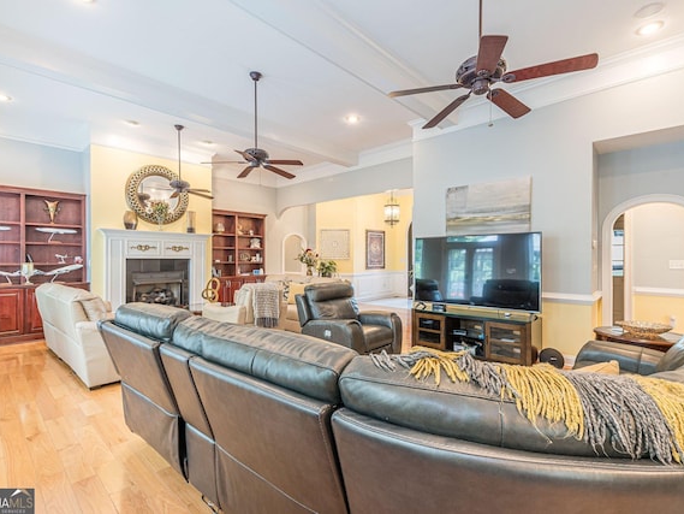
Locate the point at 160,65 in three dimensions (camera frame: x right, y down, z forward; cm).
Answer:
(-187, -196, 353)

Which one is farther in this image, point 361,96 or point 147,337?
point 361,96

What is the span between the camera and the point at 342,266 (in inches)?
363

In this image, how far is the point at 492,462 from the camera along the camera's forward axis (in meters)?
0.73

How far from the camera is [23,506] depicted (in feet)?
5.67

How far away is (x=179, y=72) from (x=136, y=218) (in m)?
3.00

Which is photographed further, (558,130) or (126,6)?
(558,130)

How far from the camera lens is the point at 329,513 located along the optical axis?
1107 millimetres

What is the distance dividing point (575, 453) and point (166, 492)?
2.02m

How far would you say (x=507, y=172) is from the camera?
13.6ft

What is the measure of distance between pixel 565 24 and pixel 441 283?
109 inches

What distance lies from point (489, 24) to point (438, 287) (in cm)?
275

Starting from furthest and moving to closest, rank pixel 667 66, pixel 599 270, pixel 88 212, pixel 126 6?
pixel 88 212
pixel 599 270
pixel 667 66
pixel 126 6

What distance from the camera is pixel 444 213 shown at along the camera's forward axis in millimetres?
4655

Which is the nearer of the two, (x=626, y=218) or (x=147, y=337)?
(x=147, y=337)

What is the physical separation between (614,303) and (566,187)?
2.41 meters

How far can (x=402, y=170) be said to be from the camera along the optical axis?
5976mm

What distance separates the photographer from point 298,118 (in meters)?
4.91

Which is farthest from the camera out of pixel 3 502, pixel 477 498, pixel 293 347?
pixel 3 502

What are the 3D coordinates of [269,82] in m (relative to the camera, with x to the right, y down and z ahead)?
(-0.82, -1.97, 3.88)

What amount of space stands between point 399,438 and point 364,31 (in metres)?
3.27

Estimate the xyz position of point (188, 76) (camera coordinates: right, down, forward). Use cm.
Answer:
(-168, -196, 374)

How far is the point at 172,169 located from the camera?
6180 mm
